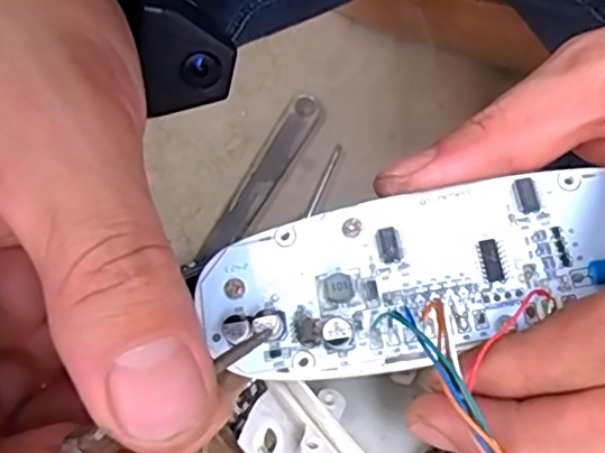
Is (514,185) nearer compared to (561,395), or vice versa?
(561,395)

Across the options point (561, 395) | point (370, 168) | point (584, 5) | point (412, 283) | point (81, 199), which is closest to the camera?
point (81, 199)

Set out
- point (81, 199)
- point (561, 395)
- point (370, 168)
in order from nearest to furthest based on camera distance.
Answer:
point (81, 199) → point (561, 395) → point (370, 168)

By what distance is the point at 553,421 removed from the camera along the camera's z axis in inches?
5.12

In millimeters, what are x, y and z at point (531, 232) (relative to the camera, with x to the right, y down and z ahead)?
(54, 1, 153)

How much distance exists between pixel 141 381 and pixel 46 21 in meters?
0.064

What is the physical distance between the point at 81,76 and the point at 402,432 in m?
0.108

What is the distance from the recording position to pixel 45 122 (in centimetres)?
11.1

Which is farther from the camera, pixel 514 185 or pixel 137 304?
pixel 514 185

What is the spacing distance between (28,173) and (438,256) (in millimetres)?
90

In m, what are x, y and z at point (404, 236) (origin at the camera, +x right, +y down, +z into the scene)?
(0.025, 0.002, 0.158)

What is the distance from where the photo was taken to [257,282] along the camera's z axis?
0.523ft

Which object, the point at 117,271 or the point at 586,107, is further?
the point at 586,107

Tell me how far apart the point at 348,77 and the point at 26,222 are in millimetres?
630

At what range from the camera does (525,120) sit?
160 millimetres

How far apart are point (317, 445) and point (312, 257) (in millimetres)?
43

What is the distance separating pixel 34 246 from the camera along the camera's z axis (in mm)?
115

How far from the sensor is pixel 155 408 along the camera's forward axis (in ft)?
0.351

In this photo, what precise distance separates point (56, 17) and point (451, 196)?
94 mm

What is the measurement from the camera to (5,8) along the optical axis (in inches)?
4.61

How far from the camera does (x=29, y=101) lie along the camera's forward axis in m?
0.110

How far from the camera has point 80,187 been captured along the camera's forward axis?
111mm

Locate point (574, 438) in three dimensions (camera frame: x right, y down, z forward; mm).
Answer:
(53, 42, 127)
